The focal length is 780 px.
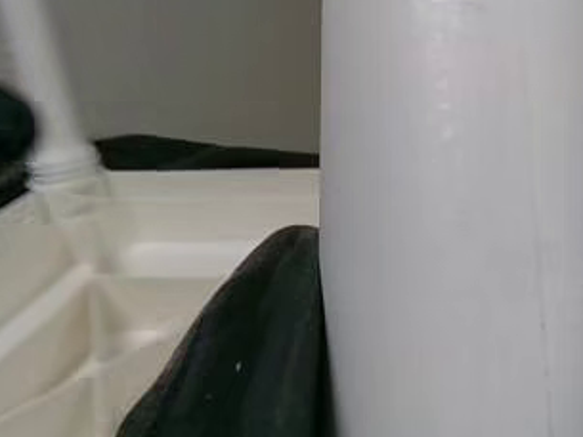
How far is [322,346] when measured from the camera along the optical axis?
0.075m

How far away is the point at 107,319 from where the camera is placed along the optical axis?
0.429 meters

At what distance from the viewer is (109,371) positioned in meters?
0.370

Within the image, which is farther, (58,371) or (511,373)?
(58,371)

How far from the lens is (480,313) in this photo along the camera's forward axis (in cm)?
6.7

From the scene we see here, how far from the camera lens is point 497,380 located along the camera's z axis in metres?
0.066

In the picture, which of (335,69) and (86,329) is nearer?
(335,69)

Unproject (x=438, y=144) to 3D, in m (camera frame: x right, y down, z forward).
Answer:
(0.014, -0.007, 0.071)

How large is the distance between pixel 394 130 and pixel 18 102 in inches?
2.41

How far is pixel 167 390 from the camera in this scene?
0.067m

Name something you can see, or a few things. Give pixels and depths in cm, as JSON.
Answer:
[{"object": "leg", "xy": [469, 117], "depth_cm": 7.1}]

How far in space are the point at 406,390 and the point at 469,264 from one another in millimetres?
12

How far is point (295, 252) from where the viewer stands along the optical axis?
81mm

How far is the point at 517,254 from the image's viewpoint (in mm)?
68

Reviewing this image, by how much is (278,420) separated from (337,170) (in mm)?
27

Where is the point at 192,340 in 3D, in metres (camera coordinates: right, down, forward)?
(-0.009, 0.011, 0.073)
